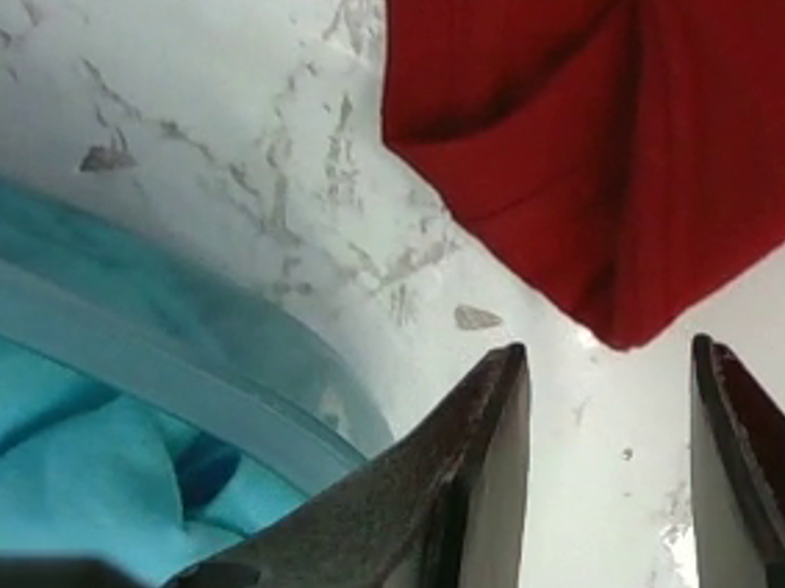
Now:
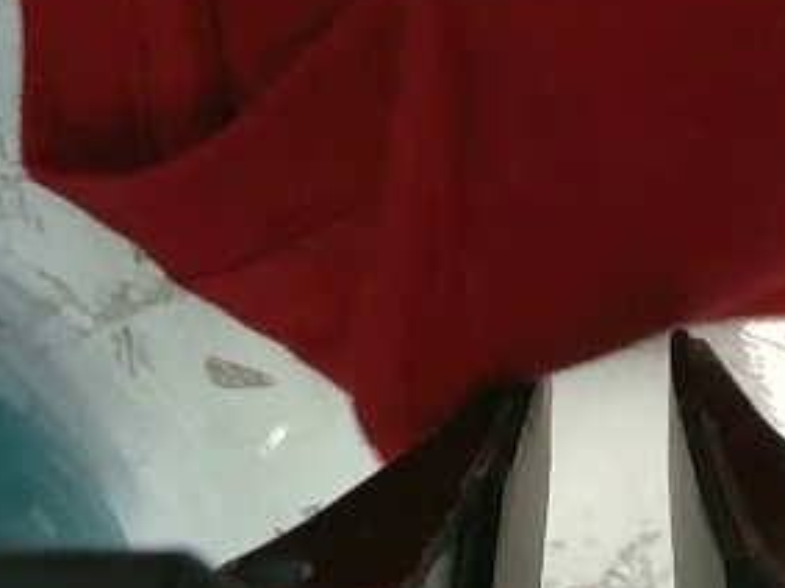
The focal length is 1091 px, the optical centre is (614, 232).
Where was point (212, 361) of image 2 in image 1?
[460, 309]
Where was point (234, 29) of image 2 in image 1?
[518, 59]
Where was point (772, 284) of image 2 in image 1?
out of view
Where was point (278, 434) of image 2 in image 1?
hidden
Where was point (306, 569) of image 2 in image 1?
on the gripper
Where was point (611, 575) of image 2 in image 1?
hidden
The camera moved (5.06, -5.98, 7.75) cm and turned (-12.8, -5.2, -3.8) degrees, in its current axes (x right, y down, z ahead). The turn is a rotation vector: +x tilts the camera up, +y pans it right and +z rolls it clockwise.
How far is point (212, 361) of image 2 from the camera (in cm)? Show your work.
Match in image 1: (460, 309)
Lens distortion: small
Without the rotation = (460, 309) rotated by (12.8, 5.2, 3.8) degrees = (563, 57)
Parallax in x = 563 - 212 = 351 px
Pixels from centre = 563 - 614 = -51 px
Depth = (focal length * move right - pixels from centre * move ahead) / parallax = (1091 * 5.06 - (-51) * 7.75) / 351 = (5520.46 - (-395.25)) / 351 = 5915.71 / 351 = 16.9 cm
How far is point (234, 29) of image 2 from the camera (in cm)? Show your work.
Match in image 1: (518, 59)
Lens distortion: small
Without the rotation = (518, 59) rotated by (12.8, 5.2, 3.8) degrees = (635, -207)
Parallax in x = 635 - 234 = 401 px
Pixels from centre = 635 - 614 = 21 px
Depth = (focal length * move right - pixels from centre * move ahead) / parallax = (1091 * 5.06 - 21 * 7.75) / 401 = (5520.46 - 162.75) / 401 = 5357.71 / 401 = 13.4 cm
